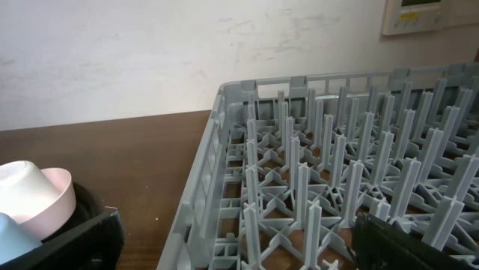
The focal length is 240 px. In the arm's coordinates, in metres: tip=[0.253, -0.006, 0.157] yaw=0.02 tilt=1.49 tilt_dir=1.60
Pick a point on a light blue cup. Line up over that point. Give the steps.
Light blue cup: pixel (19, 242)
Where the gripper would land: below the image
Error right in the image: about -0.222 m
Error up in the image: about 0.082 m
Image right, in the arm's axes = (cos(yaw), sin(yaw)) = (cos(0.02), sin(0.02)) = (1.000, 0.020)
Image up, in the arm's axes = (-sin(yaw), cos(yaw)) = (-0.020, 1.000)
Move = error right * image right + error up * image up = -0.222 * (1.000, 0.020) + 0.082 * (-0.020, 1.000) = (-0.224, 0.078) m
Goal = tip + move = (0.253, -0.006) + (-0.224, 0.078) = (0.029, 0.072) m
Length of the move = sqrt((-0.224)^2 + 0.078^2) = 0.237 m
Lined up already (within 0.02 m)? 0.237 >= 0.02, so no
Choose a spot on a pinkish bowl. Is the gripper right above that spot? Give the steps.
Pinkish bowl: pixel (43, 223)
Where the gripper would land: below the image
Error right in the image: about -0.249 m
Error up in the image: about 0.131 m
Image right, in the arm's axes = (cos(yaw), sin(yaw)) = (cos(0.02), sin(0.02)) = (1.000, 0.020)
Image up, in the arm's axes = (-sin(yaw), cos(yaw)) = (-0.020, 1.000)
Move = error right * image right + error up * image up = -0.249 * (1.000, 0.020) + 0.131 * (-0.020, 1.000) = (-0.252, 0.126) m
Goal = tip + move = (0.253, -0.006) + (-0.252, 0.126) = (0.001, 0.120) m
Length of the move = sqrt((-0.252)^2 + 0.126^2) = 0.282 m
Lined up (within 0.02 m)? 0.282 >= 0.02, so no
